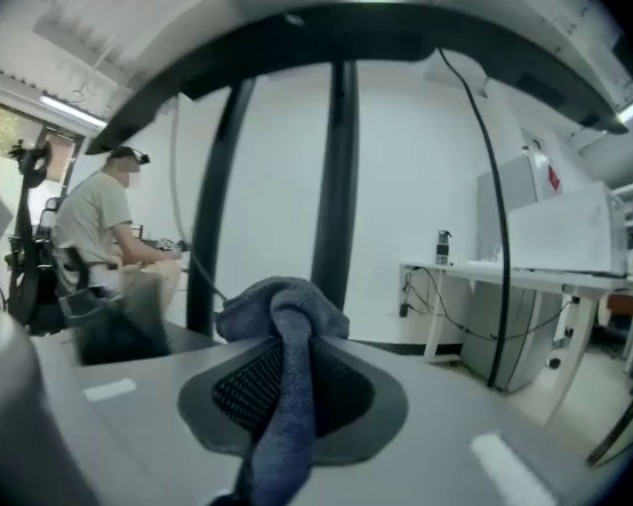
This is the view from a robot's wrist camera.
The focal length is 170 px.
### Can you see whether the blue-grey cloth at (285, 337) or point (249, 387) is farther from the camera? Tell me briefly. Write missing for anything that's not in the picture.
The blue-grey cloth at (285, 337) is the more distant one.

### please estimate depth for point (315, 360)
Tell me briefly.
Around 90 mm.

